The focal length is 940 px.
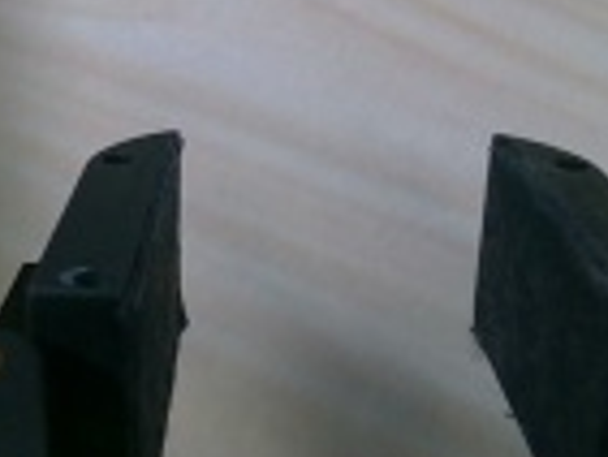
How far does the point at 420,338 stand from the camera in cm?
13.2

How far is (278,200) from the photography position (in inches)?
5.58

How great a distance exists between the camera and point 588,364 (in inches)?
3.01

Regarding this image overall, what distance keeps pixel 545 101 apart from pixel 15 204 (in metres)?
0.08

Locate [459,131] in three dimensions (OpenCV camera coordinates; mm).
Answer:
(24, -15, 145)

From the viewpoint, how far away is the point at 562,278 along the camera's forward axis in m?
0.08

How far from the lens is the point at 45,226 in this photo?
142 mm

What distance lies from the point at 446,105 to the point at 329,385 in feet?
0.16

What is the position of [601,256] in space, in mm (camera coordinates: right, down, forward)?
(23, 2, 76)

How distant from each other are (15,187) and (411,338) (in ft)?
0.21

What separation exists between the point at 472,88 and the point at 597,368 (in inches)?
3.17

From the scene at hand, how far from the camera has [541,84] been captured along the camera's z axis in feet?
0.49

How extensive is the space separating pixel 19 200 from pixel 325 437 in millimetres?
59

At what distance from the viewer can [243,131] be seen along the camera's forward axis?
0.15 metres

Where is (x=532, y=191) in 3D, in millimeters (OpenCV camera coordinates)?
(21, -4, 87)

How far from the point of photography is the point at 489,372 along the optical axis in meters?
0.13

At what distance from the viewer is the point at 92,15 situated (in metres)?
0.16
